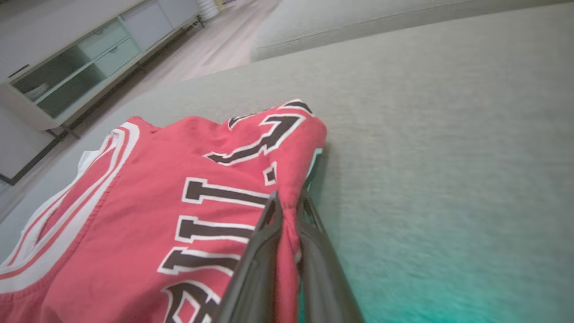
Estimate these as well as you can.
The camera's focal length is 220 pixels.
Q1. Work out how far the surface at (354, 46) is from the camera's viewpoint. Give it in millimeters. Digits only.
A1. 225

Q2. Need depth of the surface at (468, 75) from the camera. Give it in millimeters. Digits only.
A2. 136

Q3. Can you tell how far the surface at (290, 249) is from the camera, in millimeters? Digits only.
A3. 78

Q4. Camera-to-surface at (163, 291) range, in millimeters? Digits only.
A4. 95

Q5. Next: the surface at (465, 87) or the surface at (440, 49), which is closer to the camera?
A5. surface at (465, 87)

